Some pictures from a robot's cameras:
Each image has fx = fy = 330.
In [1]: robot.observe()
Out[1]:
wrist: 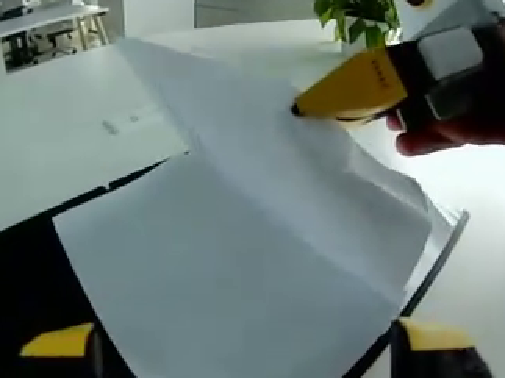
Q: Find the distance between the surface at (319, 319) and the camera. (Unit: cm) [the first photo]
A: Around 23.7 cm
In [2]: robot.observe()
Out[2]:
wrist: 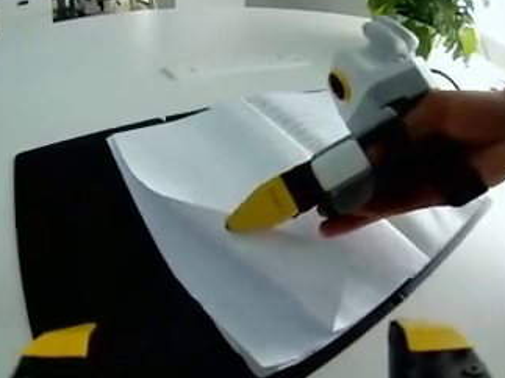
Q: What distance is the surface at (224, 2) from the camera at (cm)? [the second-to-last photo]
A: Around 309.5 cm
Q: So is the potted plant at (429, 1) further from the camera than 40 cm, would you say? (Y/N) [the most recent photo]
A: Y
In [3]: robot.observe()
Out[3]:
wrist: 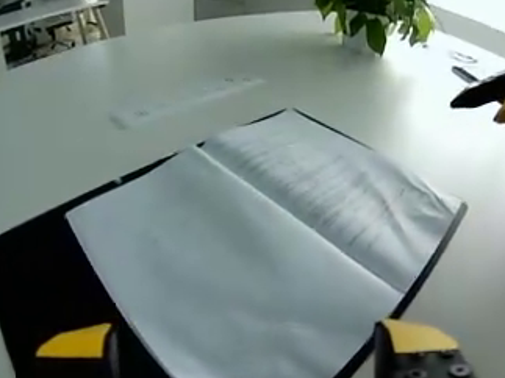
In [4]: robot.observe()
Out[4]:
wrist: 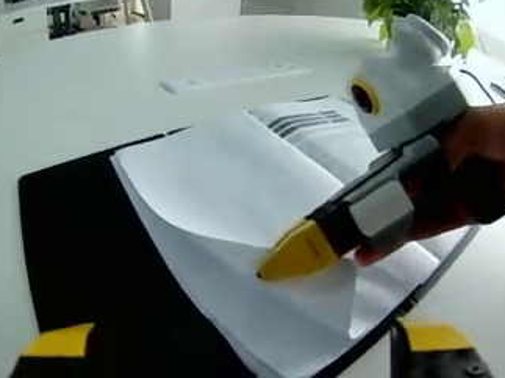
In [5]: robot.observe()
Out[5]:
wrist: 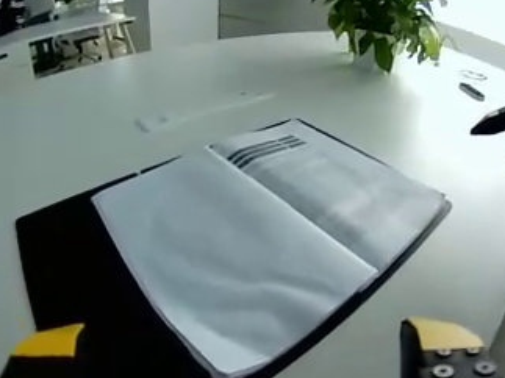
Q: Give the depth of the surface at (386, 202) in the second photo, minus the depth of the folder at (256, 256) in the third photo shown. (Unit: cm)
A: -7.1 cm
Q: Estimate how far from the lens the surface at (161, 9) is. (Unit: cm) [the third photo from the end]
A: Around 259.4 cm
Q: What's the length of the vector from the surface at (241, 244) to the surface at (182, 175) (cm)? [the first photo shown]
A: Around 11.9 cm
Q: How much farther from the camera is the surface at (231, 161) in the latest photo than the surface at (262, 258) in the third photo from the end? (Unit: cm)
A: 16.0 cm
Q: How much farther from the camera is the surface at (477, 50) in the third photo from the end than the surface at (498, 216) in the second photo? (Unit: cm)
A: 98.5 cm
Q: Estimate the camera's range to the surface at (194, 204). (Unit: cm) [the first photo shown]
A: Around 33.4 cm
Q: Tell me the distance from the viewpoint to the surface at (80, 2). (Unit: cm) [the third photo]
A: Around 201.4 cm
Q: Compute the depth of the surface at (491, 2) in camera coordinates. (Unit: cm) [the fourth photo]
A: Around 163.1 cm
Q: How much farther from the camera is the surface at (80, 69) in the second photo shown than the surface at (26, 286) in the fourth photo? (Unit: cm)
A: 28.6 cm
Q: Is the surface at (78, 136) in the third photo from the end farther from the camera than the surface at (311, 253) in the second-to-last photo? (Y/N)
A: Y
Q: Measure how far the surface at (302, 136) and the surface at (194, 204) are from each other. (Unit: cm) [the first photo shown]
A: Around 21.2 cm
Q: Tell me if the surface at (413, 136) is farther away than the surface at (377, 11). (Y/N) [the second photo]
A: N
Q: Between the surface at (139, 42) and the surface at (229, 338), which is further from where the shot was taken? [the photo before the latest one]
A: The surface at (139, 42)
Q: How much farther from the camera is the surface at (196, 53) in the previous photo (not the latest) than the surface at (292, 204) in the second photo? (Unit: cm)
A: 45.3 cm
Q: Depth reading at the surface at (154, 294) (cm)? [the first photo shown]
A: Around 24.9 cm
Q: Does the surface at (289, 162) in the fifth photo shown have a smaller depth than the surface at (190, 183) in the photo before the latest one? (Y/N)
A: N
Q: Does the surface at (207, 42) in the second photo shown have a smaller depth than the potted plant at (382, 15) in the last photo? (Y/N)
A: Y
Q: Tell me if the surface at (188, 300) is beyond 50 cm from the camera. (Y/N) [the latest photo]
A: N
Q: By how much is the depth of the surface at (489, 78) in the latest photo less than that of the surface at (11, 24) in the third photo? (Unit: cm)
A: 44.0 cm
